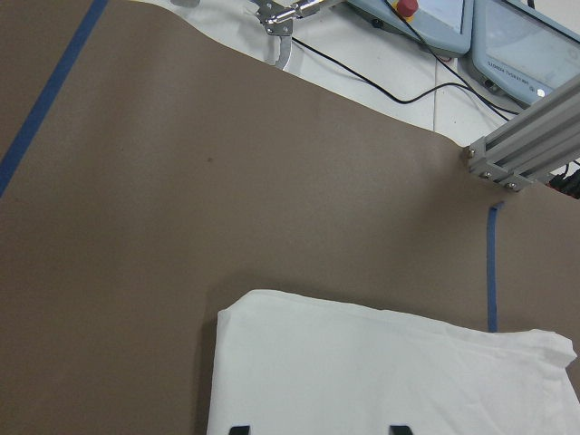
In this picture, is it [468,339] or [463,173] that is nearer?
[468,339]

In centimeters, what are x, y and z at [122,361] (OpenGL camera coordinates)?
(-10.2, -8.6, -25.7)

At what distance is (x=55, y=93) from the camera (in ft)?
0.98

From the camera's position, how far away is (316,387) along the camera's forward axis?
0.29 meters

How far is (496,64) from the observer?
2.109ft

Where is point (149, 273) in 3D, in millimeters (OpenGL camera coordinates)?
(-94, -35, -281)

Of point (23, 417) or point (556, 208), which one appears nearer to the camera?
point (23, 417)

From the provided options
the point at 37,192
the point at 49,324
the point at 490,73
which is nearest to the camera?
the point at 49,324

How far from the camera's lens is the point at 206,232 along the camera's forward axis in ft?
1.00

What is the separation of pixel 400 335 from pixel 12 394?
0.858ft

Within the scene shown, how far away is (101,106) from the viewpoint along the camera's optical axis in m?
0.31

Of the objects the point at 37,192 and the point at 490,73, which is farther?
the point at 490,73

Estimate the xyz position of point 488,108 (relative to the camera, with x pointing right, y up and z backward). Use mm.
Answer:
(303, 171, -646)

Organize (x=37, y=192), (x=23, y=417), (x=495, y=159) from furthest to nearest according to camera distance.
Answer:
(x=495, y=159)
(x=37, y=192)
(x=23, y=417)

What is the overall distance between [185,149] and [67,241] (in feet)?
0.35

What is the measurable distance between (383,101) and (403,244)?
0.27 m

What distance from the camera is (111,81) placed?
1.048 feet

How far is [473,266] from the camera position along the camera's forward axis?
38.8 cm

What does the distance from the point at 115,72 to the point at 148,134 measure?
0.06 meters

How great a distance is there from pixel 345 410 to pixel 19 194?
0.858ft

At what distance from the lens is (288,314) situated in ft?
1.00

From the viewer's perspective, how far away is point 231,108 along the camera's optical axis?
351 millimetres

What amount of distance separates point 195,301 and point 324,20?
460 mm
